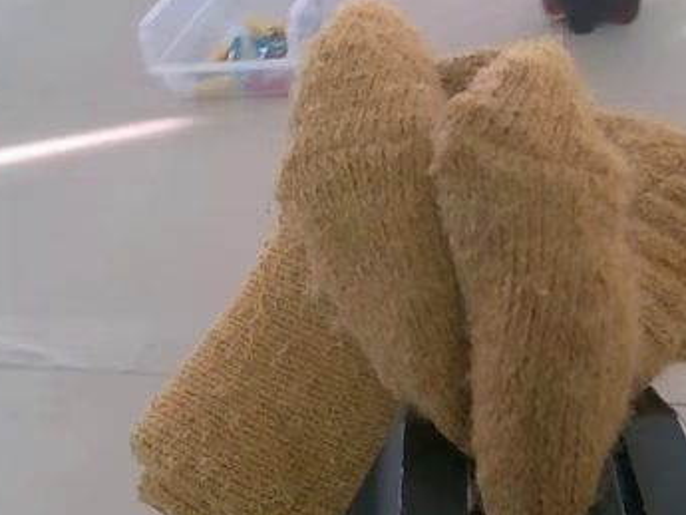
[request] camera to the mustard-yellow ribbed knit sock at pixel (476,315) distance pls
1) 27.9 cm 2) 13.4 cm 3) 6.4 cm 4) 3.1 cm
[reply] 3) 6.4 cm
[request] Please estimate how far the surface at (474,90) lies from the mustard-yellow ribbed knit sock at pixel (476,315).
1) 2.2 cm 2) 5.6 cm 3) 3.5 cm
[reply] 1) 2.2 cm
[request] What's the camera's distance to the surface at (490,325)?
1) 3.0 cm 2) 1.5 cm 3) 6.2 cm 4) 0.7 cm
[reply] 3) 6.2 cm
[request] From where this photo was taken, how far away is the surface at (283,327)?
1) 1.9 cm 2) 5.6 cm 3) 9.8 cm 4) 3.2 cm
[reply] 3) 9.8 cm
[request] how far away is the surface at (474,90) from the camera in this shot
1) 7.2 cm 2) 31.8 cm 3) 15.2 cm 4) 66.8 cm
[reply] 1) 7.2 cm
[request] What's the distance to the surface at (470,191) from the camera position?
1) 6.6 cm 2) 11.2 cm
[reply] 1) 6.6 cm
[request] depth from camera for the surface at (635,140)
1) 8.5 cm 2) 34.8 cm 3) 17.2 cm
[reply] 1) 8.5 cm
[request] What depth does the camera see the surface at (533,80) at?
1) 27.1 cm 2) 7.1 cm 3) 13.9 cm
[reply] 2) 7.1 cm
